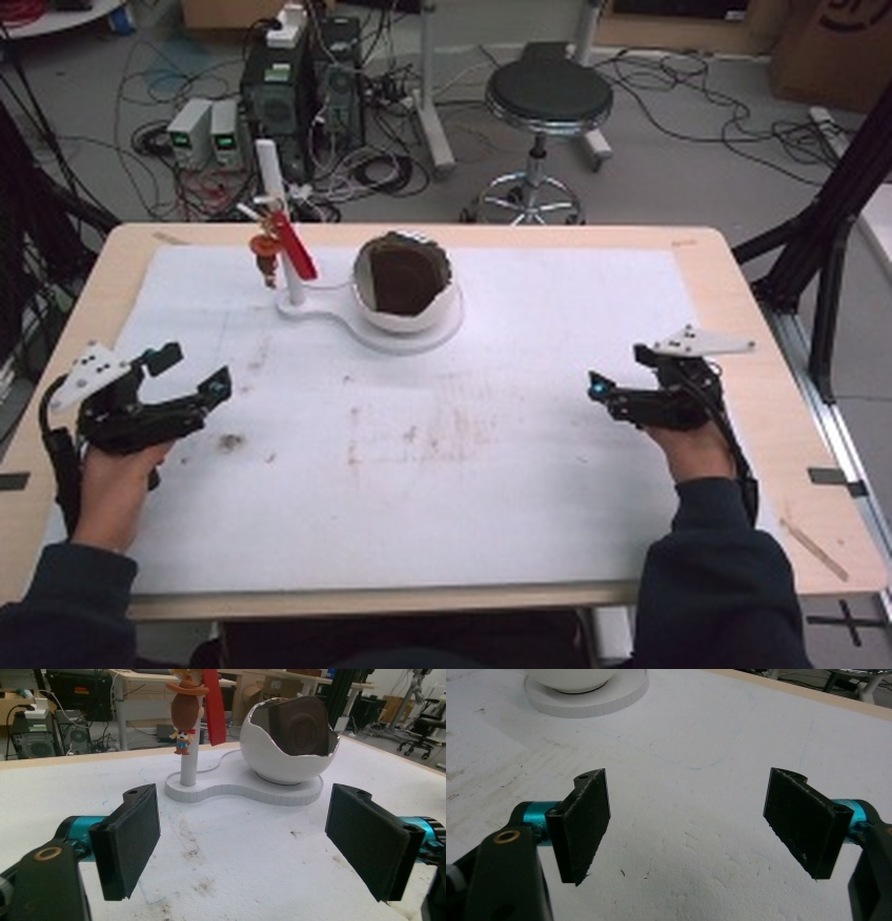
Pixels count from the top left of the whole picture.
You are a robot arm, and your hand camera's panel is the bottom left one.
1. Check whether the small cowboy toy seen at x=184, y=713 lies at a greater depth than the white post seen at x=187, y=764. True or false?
false
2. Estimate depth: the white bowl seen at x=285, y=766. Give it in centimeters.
28.6 centimeters
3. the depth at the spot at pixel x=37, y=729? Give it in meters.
1.109 meters
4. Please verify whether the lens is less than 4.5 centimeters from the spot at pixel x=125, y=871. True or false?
false
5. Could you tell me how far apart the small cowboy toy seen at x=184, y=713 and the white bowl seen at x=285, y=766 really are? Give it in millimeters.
142 millimeters
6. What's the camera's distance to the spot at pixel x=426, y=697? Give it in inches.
140.3 inches
